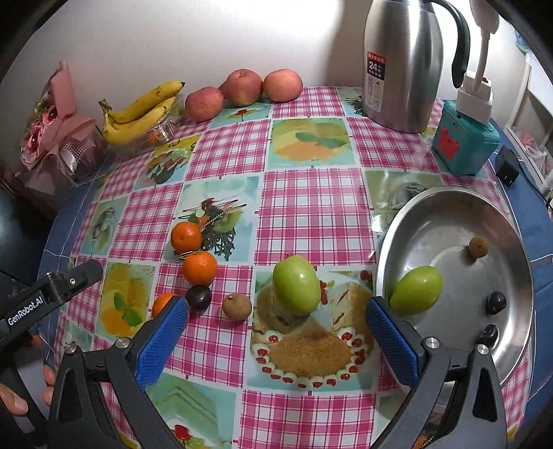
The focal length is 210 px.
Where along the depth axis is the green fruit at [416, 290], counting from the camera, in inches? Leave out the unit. 5.5
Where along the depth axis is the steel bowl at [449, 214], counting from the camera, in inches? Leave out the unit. 7.0
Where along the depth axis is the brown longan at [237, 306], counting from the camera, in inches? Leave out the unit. 6.8
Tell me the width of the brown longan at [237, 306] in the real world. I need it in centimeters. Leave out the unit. 2.7
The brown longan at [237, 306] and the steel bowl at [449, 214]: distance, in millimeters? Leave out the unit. 244
